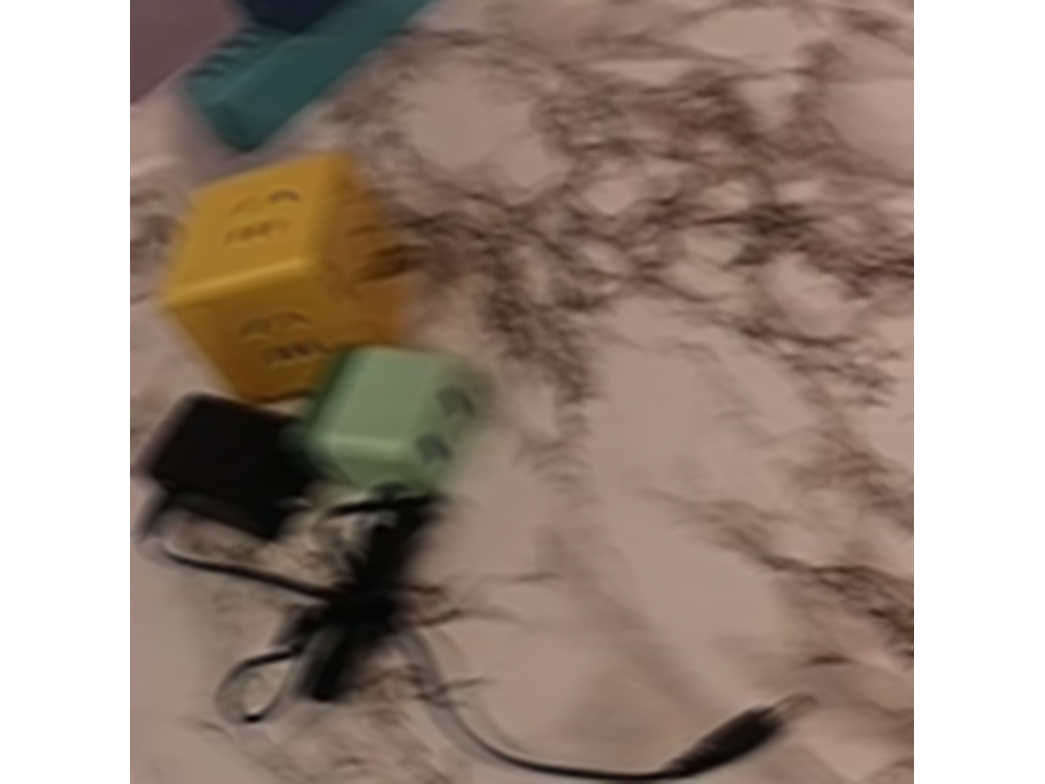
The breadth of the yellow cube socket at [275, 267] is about 8 centimeters.
